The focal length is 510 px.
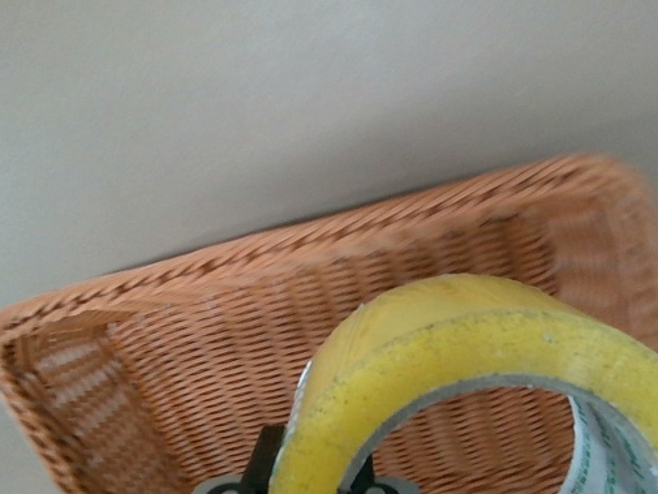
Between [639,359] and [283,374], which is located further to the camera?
[283,374]

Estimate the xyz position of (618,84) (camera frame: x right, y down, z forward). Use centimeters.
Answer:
(14.6, -8.2, 25.1)

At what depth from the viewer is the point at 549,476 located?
1.034 ft

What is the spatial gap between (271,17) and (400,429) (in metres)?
0.255

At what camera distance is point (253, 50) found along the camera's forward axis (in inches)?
10.44

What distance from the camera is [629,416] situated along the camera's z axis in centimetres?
10.7

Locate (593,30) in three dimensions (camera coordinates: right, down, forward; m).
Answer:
(0.130, -0.106, 0.245)

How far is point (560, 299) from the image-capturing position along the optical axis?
28.3 cm

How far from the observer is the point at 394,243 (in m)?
0.283

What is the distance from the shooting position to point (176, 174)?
0.290 metres

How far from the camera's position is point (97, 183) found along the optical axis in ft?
0.974

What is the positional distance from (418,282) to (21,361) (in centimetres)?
23.7

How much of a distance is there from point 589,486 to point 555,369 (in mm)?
71

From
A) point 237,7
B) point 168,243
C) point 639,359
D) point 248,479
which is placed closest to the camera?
point 639,359

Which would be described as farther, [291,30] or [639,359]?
[291,30]

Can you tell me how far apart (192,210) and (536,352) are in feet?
0.759

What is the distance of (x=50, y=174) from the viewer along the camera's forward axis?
11.74 inches

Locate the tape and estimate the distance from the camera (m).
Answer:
(497, 403), 0.309 m
